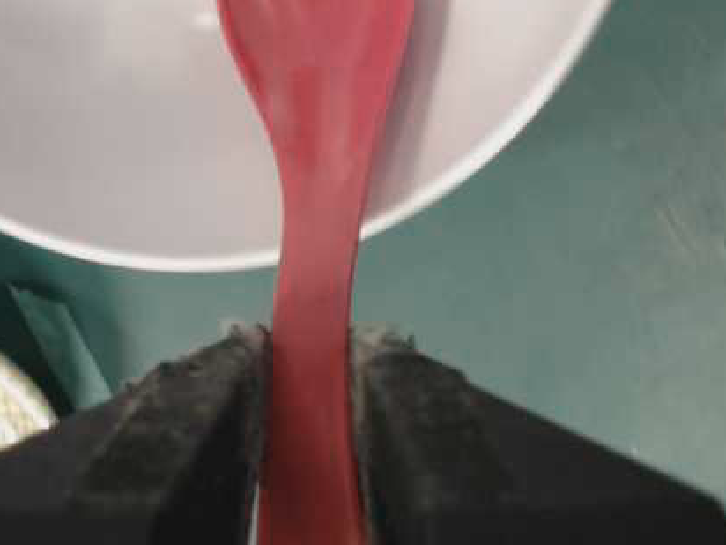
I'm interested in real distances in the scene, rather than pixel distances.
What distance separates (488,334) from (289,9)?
0.121 m

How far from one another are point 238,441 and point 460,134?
0.286 feet

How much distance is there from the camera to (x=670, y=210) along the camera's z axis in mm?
260

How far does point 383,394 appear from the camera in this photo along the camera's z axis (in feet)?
0.388

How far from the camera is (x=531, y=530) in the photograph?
0.081m

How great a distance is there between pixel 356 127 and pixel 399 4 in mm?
23

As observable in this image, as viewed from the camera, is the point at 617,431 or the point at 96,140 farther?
the point at 617,431

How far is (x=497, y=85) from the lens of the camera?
190 mm

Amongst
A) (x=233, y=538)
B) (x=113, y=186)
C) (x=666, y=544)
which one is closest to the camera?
(x=666, y=544)

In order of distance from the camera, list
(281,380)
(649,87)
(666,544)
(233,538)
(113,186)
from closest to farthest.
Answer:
(666,544), (233,538), (281,380), (113,186), (649,87)

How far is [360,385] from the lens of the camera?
0.426 feet

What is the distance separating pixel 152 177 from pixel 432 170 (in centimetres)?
5.2

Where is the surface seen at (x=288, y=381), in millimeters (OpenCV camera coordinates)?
(-10, 14, 146)

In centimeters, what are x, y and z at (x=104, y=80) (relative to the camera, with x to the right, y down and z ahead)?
(-5.0, -3.7, 22.0)

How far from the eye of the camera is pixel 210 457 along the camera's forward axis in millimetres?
105

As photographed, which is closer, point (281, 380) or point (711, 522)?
point (711, 522)

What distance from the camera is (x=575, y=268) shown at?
0.267m

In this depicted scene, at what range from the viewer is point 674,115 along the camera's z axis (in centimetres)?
25.0

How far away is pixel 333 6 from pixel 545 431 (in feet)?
0.300

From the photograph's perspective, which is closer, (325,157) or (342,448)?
(342,448)

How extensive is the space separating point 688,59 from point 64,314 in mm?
158

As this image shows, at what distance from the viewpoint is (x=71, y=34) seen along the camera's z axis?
222 mm

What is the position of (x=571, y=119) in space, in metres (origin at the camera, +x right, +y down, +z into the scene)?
(0.045, -0.033, 0.252)
